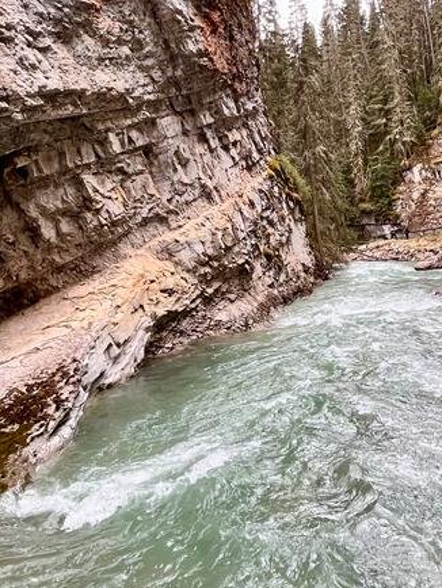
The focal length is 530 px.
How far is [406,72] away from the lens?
4282 centimetres

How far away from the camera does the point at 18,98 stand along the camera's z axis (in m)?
8.75

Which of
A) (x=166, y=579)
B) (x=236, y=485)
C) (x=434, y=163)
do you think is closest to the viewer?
(x=166, y=579)

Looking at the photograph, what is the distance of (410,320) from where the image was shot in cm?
1418

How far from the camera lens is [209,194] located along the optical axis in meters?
15.6

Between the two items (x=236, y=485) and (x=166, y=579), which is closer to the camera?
(x=166, y=579)

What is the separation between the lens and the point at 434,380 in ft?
31.7

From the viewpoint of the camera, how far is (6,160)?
10.1m

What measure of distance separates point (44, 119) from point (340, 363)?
24.7 ft

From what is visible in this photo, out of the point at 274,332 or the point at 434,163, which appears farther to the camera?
the point at 434,163

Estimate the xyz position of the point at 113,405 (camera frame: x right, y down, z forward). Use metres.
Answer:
(-1.90, 1.94, 10.20)

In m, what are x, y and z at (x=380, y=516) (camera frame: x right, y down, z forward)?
(1.79, 2.40, 6.06)

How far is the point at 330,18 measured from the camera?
182 feet

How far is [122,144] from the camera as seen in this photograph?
12.5 metres

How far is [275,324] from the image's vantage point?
15898 millimetres

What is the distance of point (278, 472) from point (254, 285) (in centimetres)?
990

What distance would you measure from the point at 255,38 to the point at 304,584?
20283mm

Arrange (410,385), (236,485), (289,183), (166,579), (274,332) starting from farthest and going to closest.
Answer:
1. (289,183)
2. (274,332)
3. (410,385)
4. (236,485)
5. (166,579)

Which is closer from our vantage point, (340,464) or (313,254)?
(340,464)

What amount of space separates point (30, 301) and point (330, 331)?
23.9 ft

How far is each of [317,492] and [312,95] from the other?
23.6 metres

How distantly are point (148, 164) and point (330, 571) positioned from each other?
1054 cm

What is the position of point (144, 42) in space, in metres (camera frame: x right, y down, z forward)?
(-1.76, -6.03, 12.17)
